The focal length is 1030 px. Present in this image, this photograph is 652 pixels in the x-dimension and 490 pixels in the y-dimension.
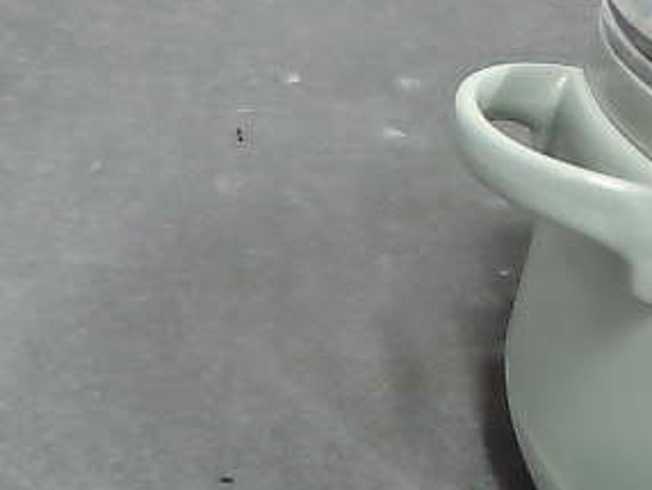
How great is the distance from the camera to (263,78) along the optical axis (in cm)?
57.6

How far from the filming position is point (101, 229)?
41.9cm

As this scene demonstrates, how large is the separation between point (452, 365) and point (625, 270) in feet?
0.46

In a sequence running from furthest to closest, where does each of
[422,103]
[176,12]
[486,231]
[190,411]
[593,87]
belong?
[176,12] → [422,103] → [486,231] → [190,411] → [593,87]

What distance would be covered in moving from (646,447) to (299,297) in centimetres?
17.7

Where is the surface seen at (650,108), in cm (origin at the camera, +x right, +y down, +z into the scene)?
(6.6, -2.8, 21.7)

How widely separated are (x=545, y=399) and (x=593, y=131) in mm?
73

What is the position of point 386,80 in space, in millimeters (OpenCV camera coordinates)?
(33, -91, 585)

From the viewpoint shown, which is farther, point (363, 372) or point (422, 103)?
point (422, 103)

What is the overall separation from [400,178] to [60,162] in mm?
154

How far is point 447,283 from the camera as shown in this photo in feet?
1.31

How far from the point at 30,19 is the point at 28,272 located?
0.29 m

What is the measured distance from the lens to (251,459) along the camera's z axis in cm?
30.5

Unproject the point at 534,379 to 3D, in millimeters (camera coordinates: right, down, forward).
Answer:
(55, 35, 271)

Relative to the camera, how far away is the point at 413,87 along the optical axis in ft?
1.90

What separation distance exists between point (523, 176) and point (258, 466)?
13.5 cm

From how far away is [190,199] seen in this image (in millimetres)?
446

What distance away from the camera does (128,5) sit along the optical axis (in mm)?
668

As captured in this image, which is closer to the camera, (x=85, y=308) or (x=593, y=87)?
(x=593, y=87)

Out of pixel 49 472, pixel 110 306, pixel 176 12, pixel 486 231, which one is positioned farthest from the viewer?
pixel 176 12

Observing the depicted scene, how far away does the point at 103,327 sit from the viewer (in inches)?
14.13

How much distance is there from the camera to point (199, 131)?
20.03 inches

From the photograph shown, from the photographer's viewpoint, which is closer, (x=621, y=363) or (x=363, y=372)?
(x=621, y=363)
